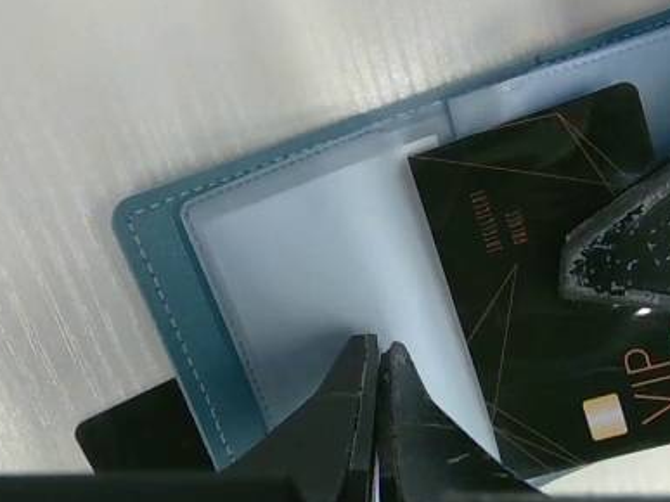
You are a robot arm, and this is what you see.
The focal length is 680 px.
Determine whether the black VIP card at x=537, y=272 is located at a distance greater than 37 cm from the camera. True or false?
False.
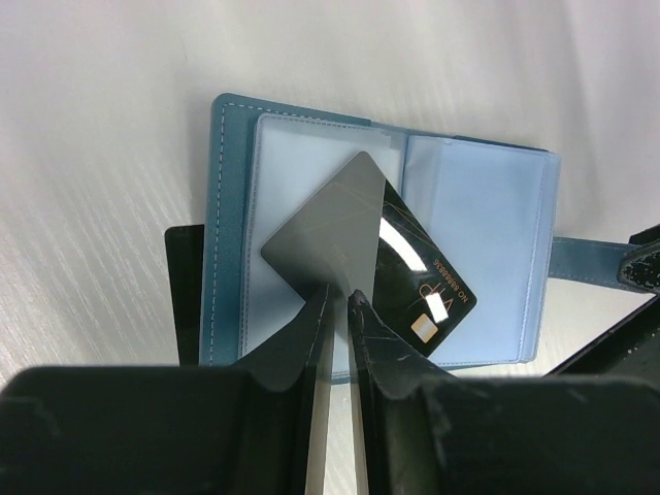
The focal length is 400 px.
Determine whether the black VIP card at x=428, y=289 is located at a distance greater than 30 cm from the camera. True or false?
False.
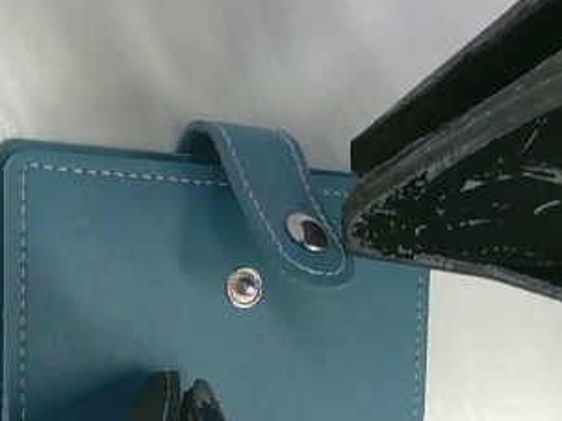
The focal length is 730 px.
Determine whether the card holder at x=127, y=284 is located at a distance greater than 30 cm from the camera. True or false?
False.
